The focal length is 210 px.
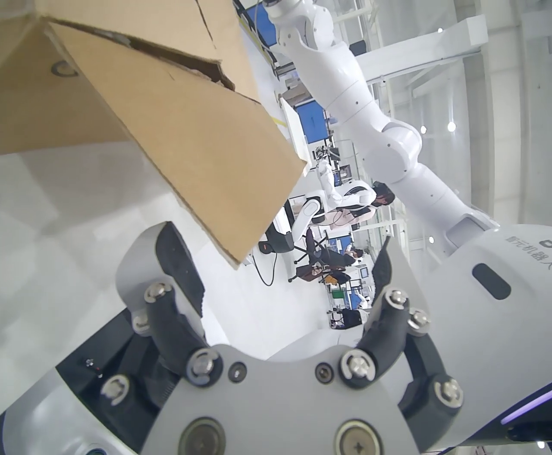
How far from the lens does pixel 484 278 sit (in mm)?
259

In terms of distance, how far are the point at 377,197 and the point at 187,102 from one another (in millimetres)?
2228

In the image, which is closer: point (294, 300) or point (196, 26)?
point (196, 26)

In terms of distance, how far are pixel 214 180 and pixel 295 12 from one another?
413mm

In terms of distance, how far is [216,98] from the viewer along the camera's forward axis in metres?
0.16

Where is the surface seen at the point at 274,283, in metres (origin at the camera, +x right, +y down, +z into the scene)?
(-0.085, 0.646, 2.384)

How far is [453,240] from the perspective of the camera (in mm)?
408

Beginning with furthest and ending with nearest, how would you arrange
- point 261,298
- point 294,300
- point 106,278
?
point 294,300
point 261,298
point 106,278

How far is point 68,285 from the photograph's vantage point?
178 mm

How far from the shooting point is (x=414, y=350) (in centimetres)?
7.3

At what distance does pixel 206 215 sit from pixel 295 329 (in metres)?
2.95

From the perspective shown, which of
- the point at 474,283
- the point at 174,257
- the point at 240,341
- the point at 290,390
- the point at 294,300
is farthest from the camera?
the point at 294,300

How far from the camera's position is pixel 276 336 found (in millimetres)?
2131

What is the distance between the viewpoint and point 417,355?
0.235 ft

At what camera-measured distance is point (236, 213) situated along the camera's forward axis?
4.09 inches

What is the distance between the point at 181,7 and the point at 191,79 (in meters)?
0.06

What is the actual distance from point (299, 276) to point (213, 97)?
2872 millimetres

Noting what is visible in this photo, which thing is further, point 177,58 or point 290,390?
point 177,58

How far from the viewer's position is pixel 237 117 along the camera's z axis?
17.9 cm

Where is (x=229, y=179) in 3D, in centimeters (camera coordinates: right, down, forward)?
(-2.9, -2.7, 11.6)

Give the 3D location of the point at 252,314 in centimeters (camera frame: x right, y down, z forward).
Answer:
(-25.4, 76.2, 179.3)

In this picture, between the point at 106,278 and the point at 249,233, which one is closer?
the point at 249,233

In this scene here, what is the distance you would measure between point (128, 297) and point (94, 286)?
0.18 meters
